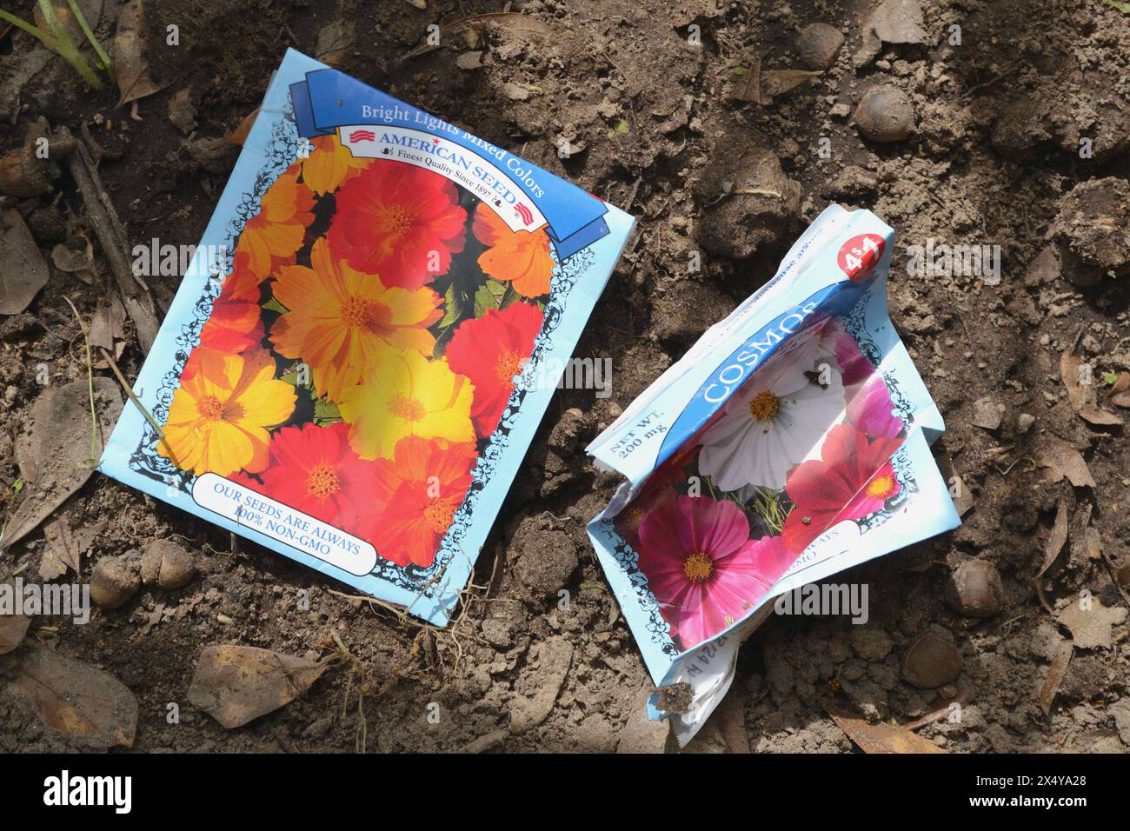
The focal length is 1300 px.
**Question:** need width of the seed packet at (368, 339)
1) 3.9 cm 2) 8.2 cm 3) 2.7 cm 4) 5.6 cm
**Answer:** 2) 8.2 cm

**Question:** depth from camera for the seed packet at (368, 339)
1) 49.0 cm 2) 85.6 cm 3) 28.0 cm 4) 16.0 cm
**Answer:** 3) 28.0 cm

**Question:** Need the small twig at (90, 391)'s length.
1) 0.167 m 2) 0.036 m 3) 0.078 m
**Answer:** 2) 0.036 m

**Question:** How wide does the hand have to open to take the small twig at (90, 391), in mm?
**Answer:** 1 mm

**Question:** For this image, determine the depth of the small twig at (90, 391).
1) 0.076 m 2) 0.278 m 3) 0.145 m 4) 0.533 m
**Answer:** 2) 0.278 m

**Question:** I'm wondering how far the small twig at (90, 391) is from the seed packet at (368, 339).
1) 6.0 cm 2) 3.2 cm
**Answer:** 1) 6.0 cm

